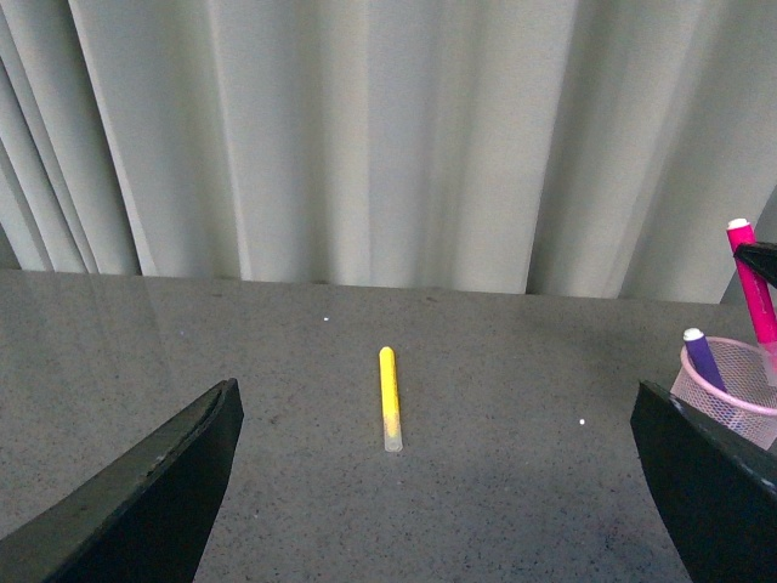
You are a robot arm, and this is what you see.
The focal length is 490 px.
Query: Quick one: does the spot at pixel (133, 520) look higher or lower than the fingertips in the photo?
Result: lower
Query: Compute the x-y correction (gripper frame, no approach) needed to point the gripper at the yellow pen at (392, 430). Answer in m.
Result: 0.004 metres to the left, 0.252 metres down
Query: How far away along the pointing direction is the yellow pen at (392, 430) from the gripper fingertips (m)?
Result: 0.242 metres
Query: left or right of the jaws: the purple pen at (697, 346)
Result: right
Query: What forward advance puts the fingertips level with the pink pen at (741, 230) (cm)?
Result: 24.3 centimetres
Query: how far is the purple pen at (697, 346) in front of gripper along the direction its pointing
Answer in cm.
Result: 24.3 centimetres
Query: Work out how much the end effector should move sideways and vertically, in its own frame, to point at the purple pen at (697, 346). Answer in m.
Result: 0.245 metres to the right, 0.161 metres down
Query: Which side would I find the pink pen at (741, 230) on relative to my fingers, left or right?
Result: right
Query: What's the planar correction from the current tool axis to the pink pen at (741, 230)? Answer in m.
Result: 0.243 metres to the right, 0.059 metres down
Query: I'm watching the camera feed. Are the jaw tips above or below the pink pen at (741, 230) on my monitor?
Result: below
